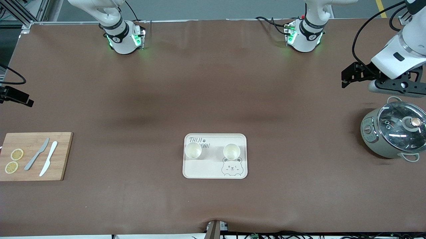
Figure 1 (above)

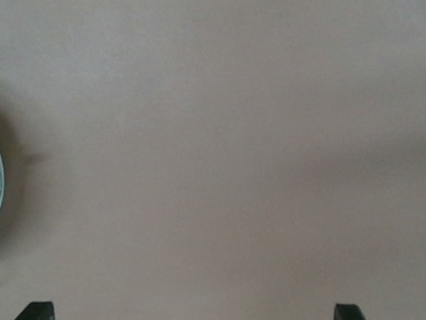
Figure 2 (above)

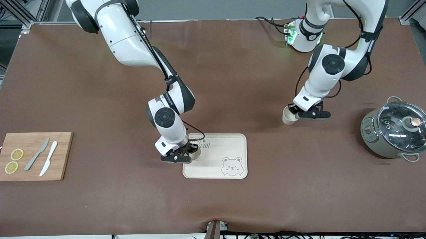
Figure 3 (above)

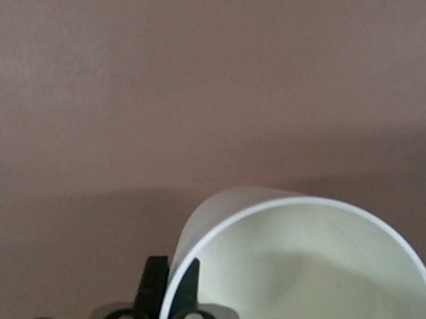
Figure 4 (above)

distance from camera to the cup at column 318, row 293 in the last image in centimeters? 19.9
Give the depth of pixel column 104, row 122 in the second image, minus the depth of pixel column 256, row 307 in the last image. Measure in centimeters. 38.7
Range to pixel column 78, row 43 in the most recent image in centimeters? 26.5
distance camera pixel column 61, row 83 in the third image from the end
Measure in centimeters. 59.1
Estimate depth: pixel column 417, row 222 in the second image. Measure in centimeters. 60.7
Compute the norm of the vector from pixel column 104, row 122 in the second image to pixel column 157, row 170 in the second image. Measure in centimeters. 9.0
